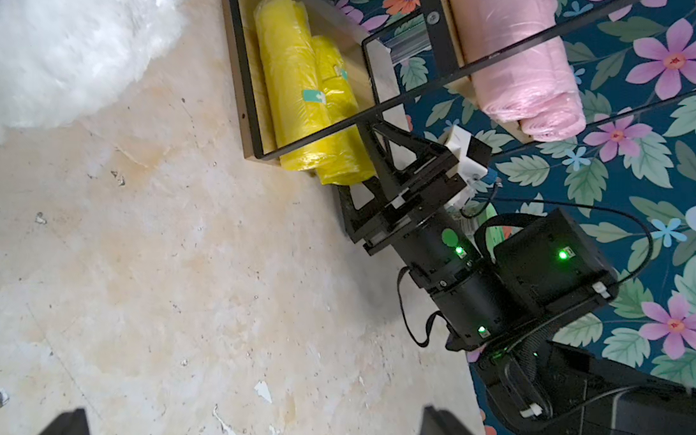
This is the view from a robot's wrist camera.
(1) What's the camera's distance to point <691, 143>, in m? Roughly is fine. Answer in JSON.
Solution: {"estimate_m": 0.67}
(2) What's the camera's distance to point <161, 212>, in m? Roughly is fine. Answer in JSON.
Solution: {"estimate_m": 0.27}
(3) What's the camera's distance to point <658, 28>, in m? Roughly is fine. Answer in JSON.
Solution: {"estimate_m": 0.68}
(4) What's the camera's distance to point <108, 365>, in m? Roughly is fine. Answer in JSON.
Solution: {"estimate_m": 0.22}
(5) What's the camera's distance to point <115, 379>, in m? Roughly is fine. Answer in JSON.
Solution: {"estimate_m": 0.22}
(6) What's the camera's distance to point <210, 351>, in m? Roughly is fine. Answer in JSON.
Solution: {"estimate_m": 0.28}
